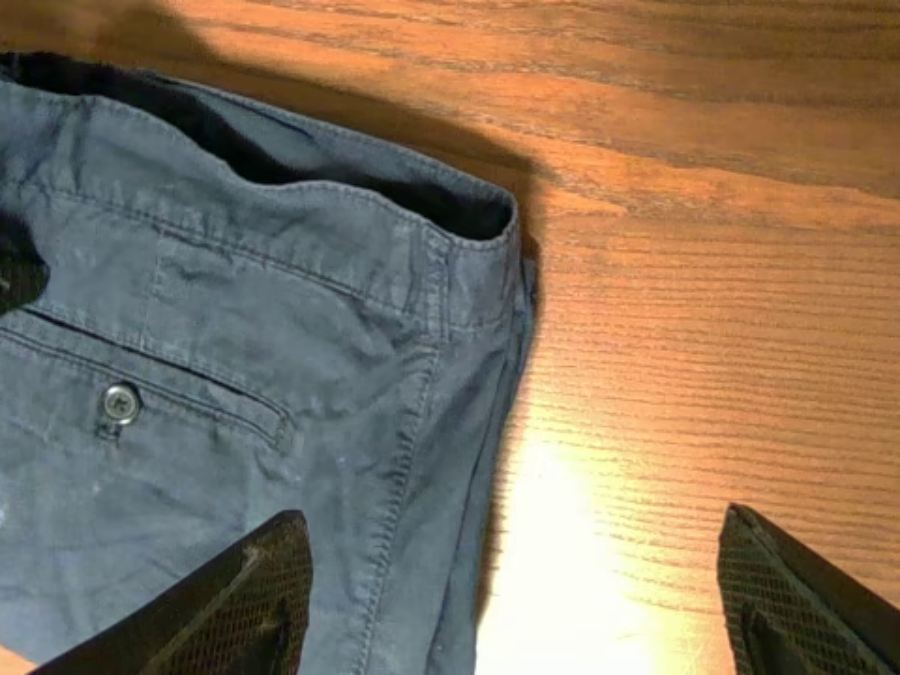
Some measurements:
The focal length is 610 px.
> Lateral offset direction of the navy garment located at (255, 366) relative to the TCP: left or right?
Left.
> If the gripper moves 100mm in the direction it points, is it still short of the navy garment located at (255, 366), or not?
Yep.
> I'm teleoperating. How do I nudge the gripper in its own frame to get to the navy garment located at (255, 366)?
Left by 107mm / down by 46mm / forward by 152mm.
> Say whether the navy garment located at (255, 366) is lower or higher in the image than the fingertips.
Higher.
